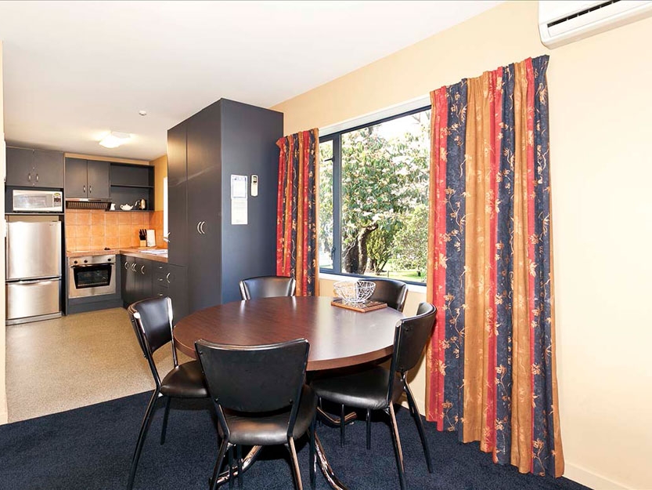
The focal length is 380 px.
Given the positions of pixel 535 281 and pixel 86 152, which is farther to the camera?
pixel 86 152

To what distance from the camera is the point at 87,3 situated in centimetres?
212

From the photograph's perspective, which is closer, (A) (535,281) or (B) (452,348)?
(A) (535,281)

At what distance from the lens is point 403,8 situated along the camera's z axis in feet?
7.13

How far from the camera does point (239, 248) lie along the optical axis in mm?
3582

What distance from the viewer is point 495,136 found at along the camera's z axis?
83.2 inches

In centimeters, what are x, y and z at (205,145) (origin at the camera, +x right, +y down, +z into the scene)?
(-117, -97, 366)

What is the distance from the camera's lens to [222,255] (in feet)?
11.3

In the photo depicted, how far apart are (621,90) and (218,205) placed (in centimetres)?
293

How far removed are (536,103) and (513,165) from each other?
325 millimetres

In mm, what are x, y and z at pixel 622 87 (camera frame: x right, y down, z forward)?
(1352, -717, 1731)

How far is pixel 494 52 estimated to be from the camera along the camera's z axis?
217 centimetres

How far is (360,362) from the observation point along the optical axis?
1.52 meters

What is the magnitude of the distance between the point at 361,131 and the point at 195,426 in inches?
102

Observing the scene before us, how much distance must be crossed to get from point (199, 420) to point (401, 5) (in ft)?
9.38

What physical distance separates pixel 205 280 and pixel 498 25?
10.1ft

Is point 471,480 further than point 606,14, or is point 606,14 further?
point 471,480

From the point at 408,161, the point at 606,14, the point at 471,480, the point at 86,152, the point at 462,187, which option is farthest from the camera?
the point at 86,152

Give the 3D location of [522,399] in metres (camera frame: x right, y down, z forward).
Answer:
(1.02, 0.80, 1.97)

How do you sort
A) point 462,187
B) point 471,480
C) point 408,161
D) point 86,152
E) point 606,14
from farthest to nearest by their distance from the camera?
point 86,152, point 408,161, point 462,187, point 471,480, point 606,14

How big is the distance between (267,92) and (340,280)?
1868 mm

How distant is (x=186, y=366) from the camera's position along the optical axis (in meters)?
2.16

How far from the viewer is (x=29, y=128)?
4.63 meters
